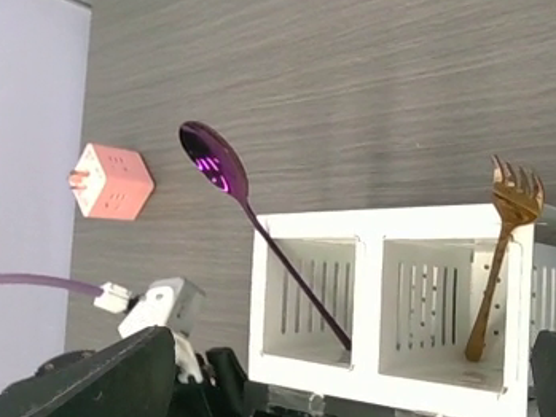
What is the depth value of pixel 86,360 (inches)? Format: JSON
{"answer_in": 4.9}
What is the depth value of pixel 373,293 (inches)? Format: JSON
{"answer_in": 13.3}
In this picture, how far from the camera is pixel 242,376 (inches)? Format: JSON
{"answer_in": 18.4}
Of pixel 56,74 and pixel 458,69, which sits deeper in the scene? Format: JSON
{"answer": "pixel 56,74"}
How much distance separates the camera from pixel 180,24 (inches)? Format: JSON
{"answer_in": 28.6}
